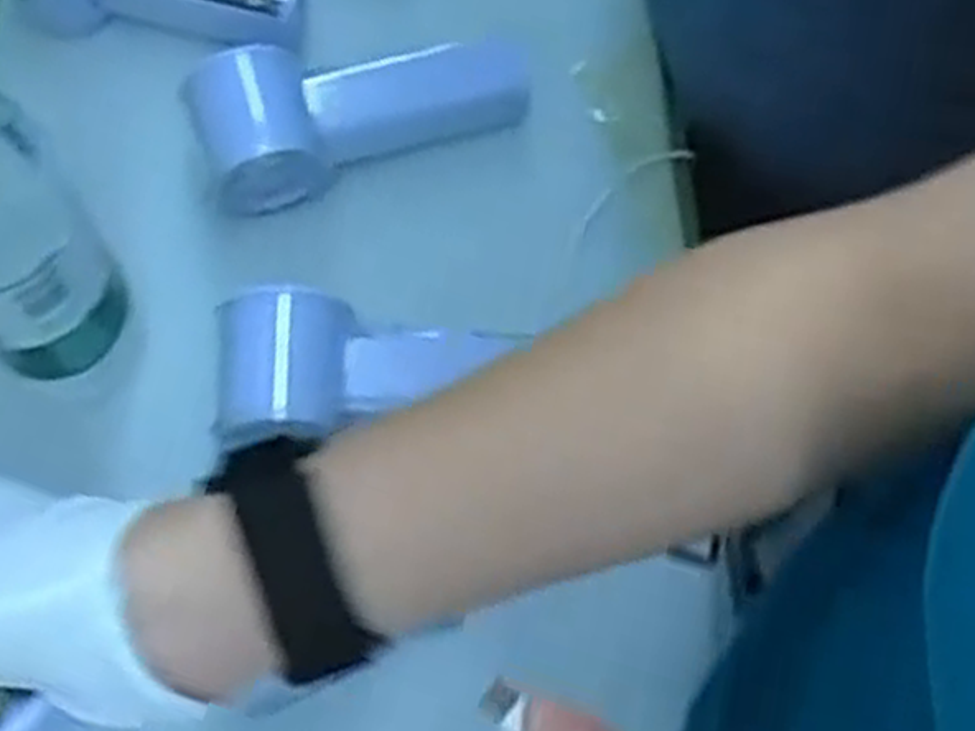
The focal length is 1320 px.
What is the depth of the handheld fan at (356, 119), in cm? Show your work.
Edges: (200, 147), (513, 47)
Real size ≈ 15.0 cm
Apparent size = √((513 - 200)² + (147 - 47)²) = 329 px
Distance from the camera = focal length × real size / apparent size = 1320 × 15.0 / 329 = 60.2 cm
